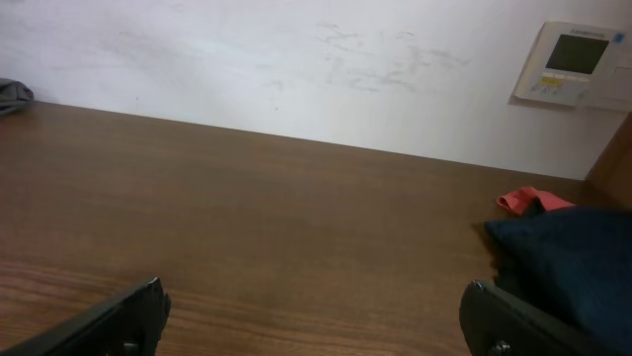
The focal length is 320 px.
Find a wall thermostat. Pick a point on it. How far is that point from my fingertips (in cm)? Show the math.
Where the fingertips would meet: pixel (312, 295), depth ≈ 9.5 cm
Wall thermostat: pixel (572, 64), depth ≈ 52.0 cm
Forward = object depth - fingertip depth = 52.0 - 9.5 = 42.5 cm
Right of the fingertips ≈ 42.5 cm
Down from the fingertips ≈ -21.9 cm
Straight-line distance = √(forward² + right² + down²) = √(42.5² + 42.5² + (-21.9)²) = 64.0 cm
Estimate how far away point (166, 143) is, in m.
0.53
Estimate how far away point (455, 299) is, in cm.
32.6
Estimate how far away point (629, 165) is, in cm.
56.4
